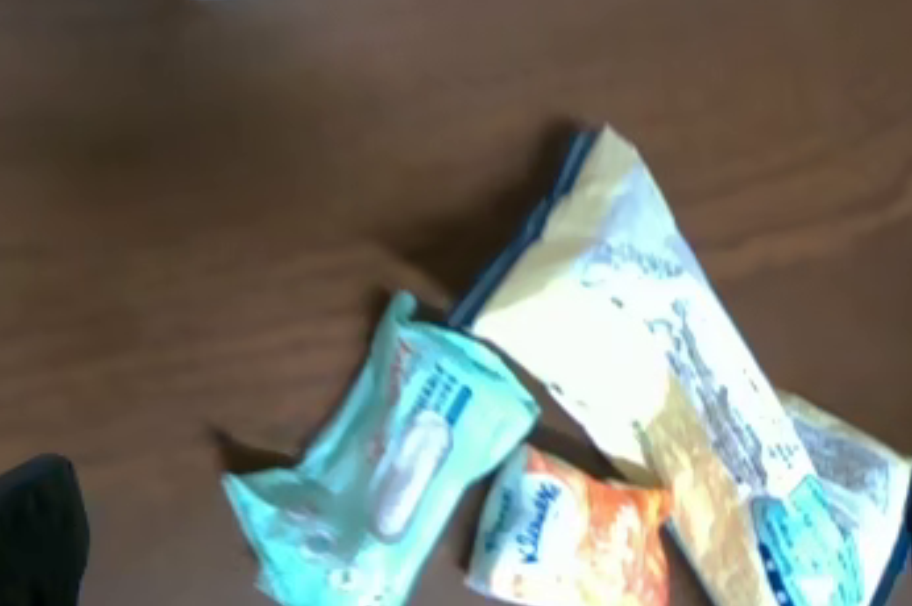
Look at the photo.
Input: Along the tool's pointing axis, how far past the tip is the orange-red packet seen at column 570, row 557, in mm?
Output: About 139mm.
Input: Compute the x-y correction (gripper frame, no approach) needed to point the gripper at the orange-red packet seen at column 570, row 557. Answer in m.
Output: It's 0.028m right and 0.164m down.
